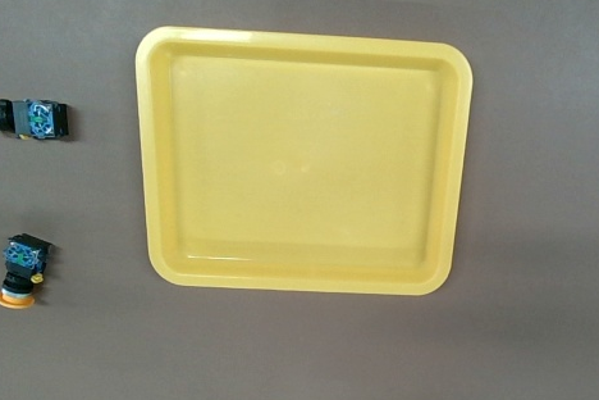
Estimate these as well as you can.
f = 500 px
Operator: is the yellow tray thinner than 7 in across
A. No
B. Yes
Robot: A
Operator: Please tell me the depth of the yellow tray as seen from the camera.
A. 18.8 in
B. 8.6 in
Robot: A
